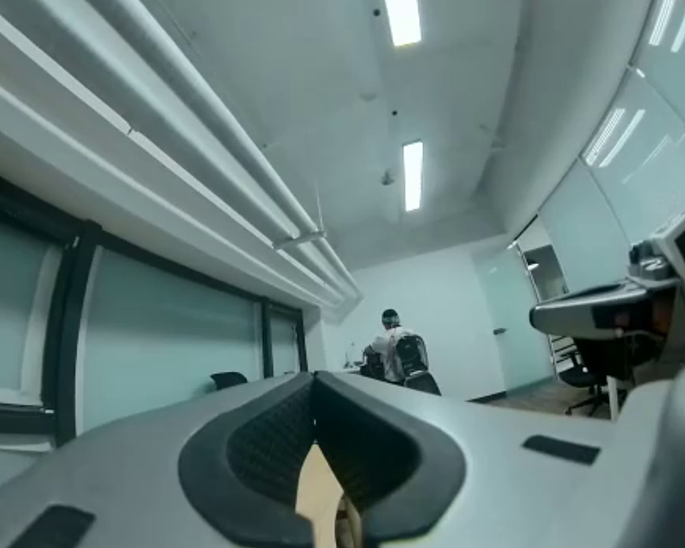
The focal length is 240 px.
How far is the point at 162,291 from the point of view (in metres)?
1.16

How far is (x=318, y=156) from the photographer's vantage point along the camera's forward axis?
7.816ft

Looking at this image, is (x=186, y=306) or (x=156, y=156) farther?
(x=186, y=306)

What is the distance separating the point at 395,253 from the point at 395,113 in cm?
223.3

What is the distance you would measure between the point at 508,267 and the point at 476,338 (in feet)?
4.02

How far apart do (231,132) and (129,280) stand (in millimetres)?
937

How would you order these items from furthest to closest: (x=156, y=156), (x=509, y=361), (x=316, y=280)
(x=509, y=361)
(x=316, y=280)
(x=156, y=156)

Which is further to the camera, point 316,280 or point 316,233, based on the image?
point 316,280

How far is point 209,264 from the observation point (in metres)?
1.34

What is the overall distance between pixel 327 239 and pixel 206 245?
2.81 m

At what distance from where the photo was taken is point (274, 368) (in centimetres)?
215.1

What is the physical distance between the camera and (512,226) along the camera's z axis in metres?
3.40

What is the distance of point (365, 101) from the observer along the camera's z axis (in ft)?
6.24

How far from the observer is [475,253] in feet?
11.82

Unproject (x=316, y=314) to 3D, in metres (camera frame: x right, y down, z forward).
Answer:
(-0.317, 0.510, 2.894)

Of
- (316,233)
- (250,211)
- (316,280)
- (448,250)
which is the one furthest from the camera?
(448,250)

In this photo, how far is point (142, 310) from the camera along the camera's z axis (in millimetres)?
1004

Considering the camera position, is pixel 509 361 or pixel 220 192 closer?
pixel 220 192

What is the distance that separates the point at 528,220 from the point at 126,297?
4.35m

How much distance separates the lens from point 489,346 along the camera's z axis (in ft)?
10.31

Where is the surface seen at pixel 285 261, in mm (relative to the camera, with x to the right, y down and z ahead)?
(-500, -109, 2017)

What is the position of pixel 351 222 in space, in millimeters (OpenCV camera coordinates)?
(146, -832, 3744)

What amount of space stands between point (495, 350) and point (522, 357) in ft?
1.40
